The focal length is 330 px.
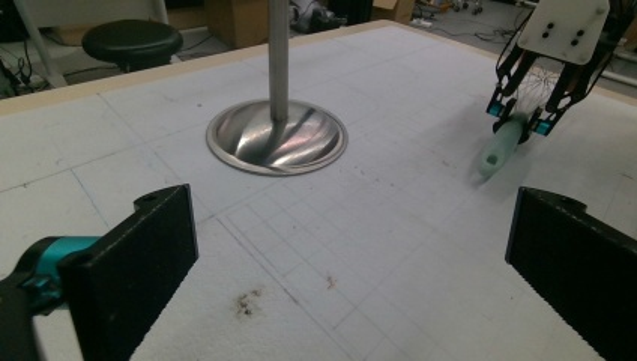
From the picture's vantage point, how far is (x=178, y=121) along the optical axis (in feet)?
1.131

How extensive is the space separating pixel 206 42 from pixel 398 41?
1978mm

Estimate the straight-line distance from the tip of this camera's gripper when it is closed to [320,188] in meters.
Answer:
0.172

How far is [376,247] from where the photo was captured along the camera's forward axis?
9.51 inches

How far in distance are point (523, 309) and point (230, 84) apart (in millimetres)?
385

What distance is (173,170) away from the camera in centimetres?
28.4

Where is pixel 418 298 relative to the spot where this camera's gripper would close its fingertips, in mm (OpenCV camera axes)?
(56, 70, 99)

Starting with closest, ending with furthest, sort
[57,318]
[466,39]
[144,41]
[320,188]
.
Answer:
1. [57,318]
2. [320,188]
3. [144,41]
4. [466,39]

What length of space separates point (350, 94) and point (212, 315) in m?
0.330

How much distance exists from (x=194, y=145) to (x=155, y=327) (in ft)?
0.589

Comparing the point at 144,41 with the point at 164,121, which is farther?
the point at 144,41

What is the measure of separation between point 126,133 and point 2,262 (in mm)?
154

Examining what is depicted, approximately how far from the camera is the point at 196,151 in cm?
30.8

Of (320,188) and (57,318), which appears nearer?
(57,318)

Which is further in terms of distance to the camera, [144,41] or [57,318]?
[144,41]

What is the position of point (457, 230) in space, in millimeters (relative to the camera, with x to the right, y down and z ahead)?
(112, 41, 262)

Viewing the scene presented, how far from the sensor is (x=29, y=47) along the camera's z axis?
1832 mm

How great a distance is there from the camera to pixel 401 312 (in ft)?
0.668

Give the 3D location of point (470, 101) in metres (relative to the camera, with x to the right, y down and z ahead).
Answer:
(0.213, -0.110, 0.453)

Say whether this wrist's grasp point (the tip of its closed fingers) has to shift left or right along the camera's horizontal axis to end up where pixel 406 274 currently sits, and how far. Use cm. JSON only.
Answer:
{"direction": "right", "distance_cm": 5.1}

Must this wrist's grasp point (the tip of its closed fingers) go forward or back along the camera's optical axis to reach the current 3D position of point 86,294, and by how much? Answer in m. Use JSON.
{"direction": "back", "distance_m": 0.059}

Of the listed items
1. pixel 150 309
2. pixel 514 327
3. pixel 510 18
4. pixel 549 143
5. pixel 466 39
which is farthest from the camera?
pixel 510 18

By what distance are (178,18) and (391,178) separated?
2.593m

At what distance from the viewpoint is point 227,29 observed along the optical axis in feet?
7.073

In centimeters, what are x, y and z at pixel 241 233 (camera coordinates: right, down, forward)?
(-5.7, 3.9, 23.9)

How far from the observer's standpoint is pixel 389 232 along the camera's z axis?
10.00 inches

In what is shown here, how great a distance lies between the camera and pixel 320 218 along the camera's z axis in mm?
258
